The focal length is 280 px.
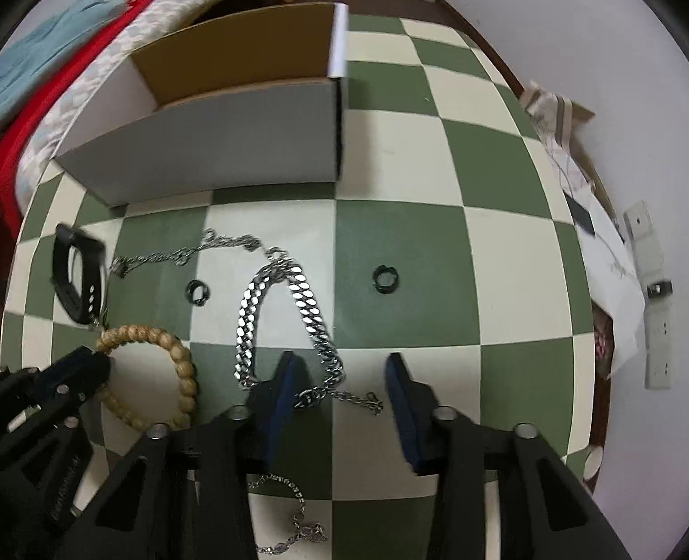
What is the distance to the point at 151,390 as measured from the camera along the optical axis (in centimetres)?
12.2

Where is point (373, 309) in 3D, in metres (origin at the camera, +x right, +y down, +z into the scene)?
(0.014, 0.015, 0.137)

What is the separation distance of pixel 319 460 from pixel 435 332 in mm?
87

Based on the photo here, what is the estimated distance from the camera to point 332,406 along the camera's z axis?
124mm

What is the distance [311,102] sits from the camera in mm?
99

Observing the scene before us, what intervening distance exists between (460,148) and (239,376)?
0.651ft

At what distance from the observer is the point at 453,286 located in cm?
14.1

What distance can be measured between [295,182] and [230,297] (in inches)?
2.99

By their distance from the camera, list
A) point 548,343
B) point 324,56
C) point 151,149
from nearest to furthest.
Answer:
point 151,149 < point 548,343 < point 324,56

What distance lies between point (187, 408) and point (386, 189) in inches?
6.45

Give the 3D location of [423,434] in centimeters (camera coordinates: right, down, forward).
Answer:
(2.3, 4.4, 6.8)

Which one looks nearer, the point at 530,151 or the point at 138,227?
the point at 138,227

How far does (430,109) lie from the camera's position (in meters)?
0.179

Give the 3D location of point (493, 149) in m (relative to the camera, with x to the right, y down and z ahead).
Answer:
(0.112, -0.099, 0.170)

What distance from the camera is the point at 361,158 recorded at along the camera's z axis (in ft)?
0.532

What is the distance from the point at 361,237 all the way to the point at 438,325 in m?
0.061

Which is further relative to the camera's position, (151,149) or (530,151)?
(530,151)

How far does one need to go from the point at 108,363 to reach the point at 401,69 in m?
0.324

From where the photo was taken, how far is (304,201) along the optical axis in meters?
0.153

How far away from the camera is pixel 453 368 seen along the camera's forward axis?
0.129m

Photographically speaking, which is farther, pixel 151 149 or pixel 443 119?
pixel 443 119

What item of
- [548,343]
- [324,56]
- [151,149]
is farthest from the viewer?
[324,56]

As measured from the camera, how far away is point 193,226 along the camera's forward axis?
14.9 cm
